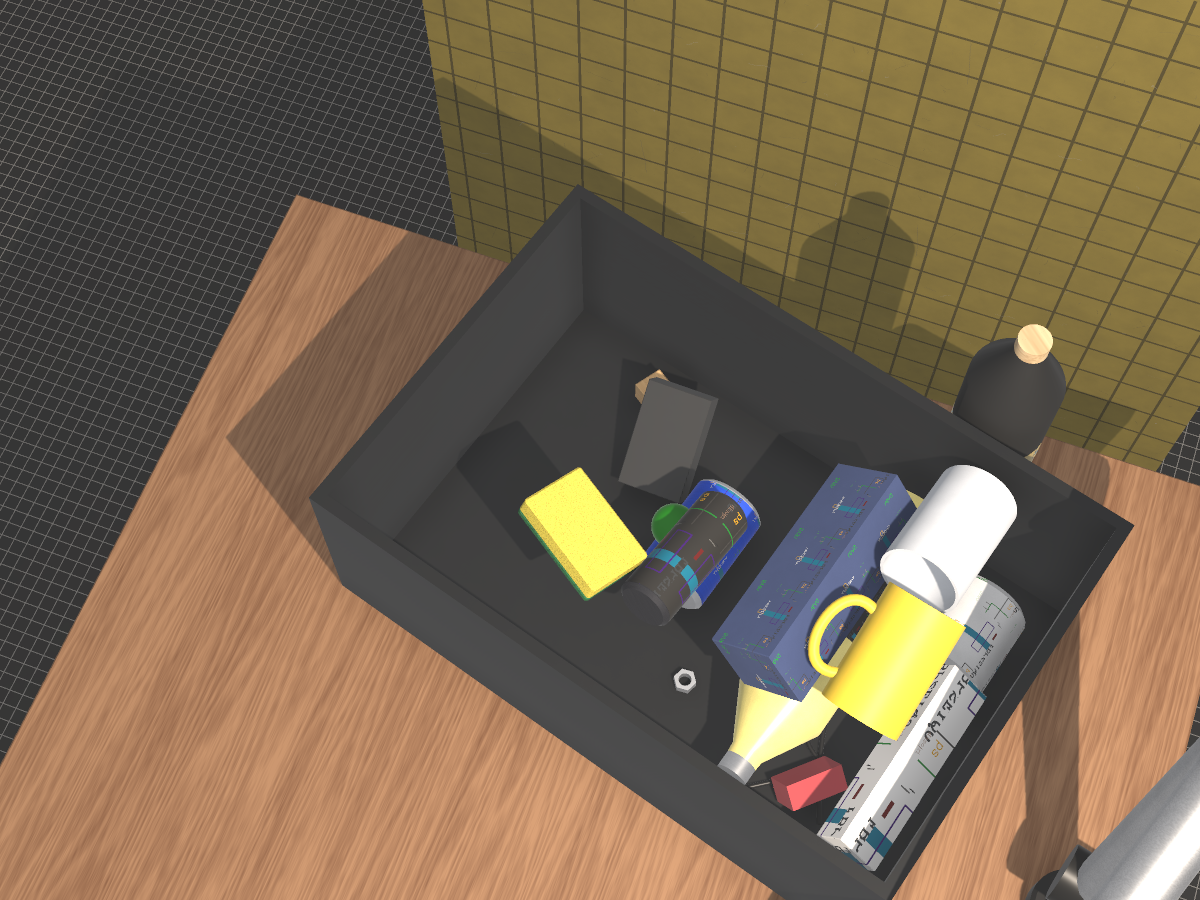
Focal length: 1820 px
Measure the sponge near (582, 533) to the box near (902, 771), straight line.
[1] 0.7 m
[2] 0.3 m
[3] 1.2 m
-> 2
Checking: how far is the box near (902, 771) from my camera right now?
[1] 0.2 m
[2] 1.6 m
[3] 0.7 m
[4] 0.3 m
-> 2
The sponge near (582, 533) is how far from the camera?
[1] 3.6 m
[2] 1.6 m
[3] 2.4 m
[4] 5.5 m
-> 2
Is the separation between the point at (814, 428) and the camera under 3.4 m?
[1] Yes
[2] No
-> 1
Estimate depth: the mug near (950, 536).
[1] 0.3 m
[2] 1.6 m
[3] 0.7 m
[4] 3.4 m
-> 2
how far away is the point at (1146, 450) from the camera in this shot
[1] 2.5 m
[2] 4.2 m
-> 1
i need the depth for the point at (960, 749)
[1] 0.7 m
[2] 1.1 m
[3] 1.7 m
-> 3
